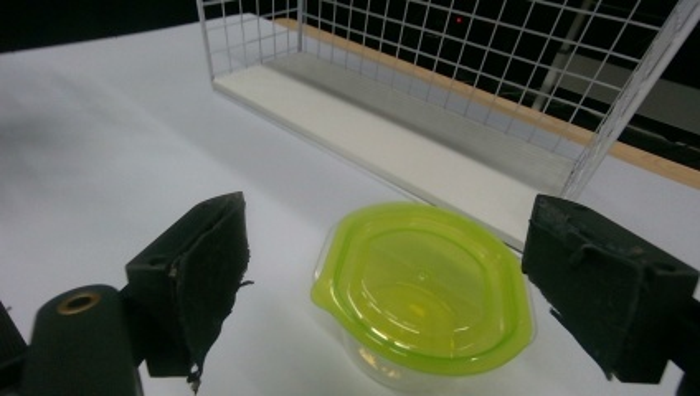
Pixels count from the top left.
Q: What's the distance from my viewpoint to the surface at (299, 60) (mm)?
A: about 504 mm
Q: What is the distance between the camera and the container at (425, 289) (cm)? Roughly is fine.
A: about 18 cm
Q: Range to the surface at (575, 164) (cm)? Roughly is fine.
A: about 37 cm
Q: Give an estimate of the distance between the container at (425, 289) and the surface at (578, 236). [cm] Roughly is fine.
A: about 11 cm
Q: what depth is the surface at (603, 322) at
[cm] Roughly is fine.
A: about 7 cm
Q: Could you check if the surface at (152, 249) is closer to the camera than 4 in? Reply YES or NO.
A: YES
